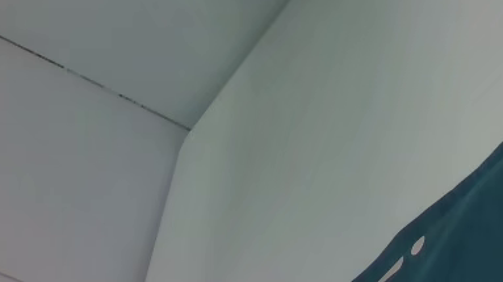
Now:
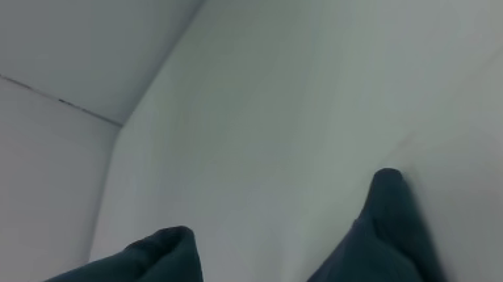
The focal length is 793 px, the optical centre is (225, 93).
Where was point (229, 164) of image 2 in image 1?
[302, 179]
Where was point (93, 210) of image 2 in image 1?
[156, 210]
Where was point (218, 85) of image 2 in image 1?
[292, 98]
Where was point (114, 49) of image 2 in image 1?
[186, 53]
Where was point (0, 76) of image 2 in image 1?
[74, 73]
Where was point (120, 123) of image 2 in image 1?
[187, 127]
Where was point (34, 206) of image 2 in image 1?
[100, 202]
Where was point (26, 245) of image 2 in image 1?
[90, 240]
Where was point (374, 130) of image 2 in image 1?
[463, 161]
